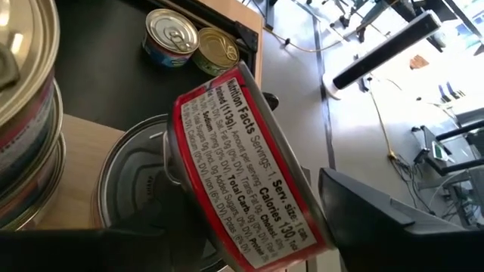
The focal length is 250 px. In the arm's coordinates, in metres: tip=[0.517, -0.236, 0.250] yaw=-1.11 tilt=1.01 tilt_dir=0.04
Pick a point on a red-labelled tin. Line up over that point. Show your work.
Red-labelled tin: at (242, 174)
Where the gripper would land: (140, 238)
Error right in the picture ≈ -0.028 m, ignoring height (the point only appears right of the landing spot because of the viewpoint)
Error up in the picture ≈ -0.011 m, ignoring height (the point only appears above the landing spot because of the viewpoint)
Picture right, in the arm's axes = (cos(yaw), sin(yaw)) = (cos(-1.11), sin(-1.11)) = (0.445, -0.896)
Picture up, in the arm's axes = (-sin(yaw), cos(yaw)) = (0.896, 0.445)
Move = error right × picture right + error up × picture up = -0.028 × (0.445, -0.896) + (-0.011) × (0.896, 0.445) = (-0.022, 0.020) m
New position = tip + move = (0.517, -0.236) + (-0.022, 0.020) = (0.495, -0.216) m
Distance to move = √((-0.022)² + 0.020²) = 0.030 m
Lined up before moving (within 0.02 m)? 0.030 ≥ 0.02, so no
